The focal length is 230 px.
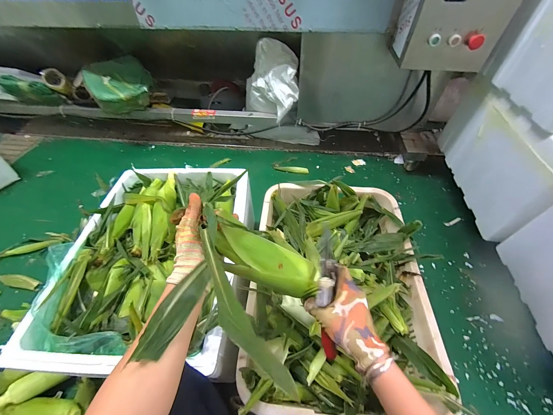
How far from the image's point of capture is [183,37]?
1342 mm

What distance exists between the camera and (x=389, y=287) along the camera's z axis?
49.9 cm

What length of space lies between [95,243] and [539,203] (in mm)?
1250

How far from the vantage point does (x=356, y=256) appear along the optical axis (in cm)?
58.8

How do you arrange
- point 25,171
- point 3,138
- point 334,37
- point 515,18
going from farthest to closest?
point 3,138 > point 25,171 > point 334,37 > point 515,18

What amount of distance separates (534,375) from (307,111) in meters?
1.267

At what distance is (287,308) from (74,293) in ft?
1.766

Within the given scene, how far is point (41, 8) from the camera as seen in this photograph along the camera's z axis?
39.32 inches

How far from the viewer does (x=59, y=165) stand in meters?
1.324

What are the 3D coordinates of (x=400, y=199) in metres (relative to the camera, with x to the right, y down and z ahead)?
(0.611, -0.040, 1.142)

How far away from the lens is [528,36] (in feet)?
2.254

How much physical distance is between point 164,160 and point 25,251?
71.9 cm

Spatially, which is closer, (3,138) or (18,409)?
(18,409)

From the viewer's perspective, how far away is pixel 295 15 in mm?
890

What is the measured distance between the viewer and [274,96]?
114.4cm

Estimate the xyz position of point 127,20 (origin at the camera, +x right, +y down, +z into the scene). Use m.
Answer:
(-1.030, -1.292, 1.615)

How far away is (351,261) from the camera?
1.933 feet

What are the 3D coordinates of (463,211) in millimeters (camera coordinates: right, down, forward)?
(858, 17, 1066)

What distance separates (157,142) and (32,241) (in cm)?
77.4

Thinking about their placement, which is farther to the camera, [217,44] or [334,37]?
[217,44]

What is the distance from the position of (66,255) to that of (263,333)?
55.6 cm

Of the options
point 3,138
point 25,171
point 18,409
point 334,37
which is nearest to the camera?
point 18,409

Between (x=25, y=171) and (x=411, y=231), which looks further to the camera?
(x=25, y=171)
